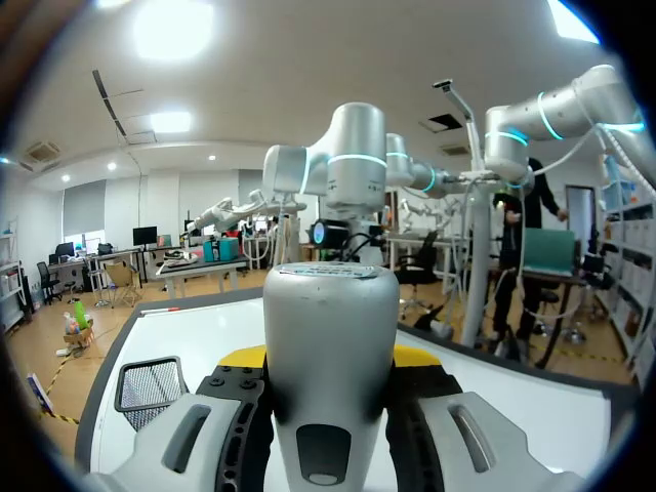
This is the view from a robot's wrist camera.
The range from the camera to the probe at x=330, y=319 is 0.07 metres.
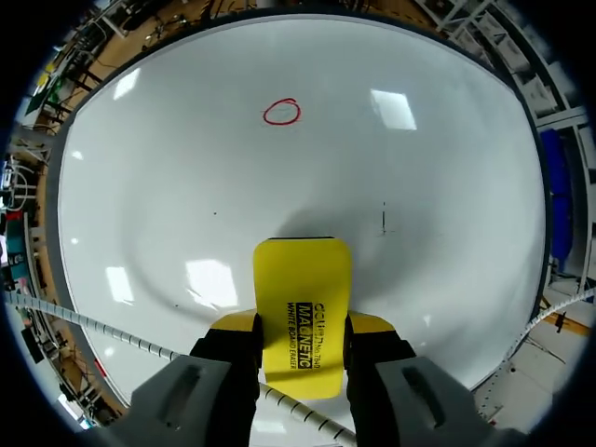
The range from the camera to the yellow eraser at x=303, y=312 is 0.09 metres.
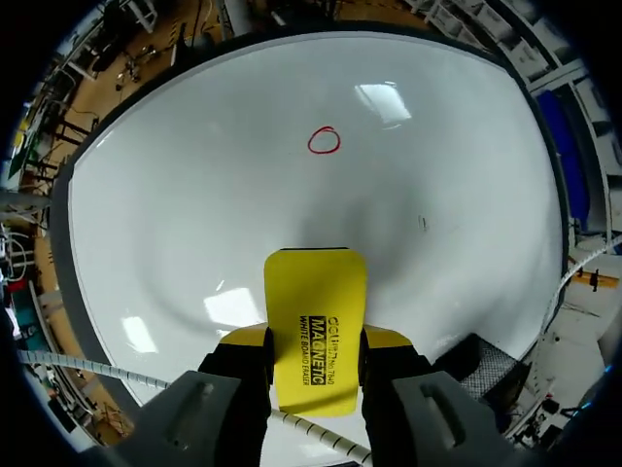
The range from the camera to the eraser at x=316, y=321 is 0.09 metres.
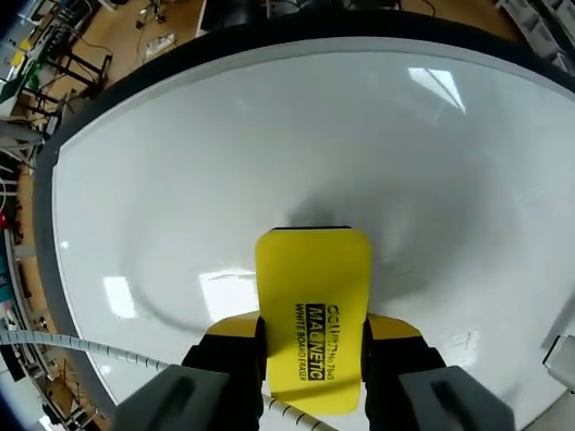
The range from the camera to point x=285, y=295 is 0.09 metres.
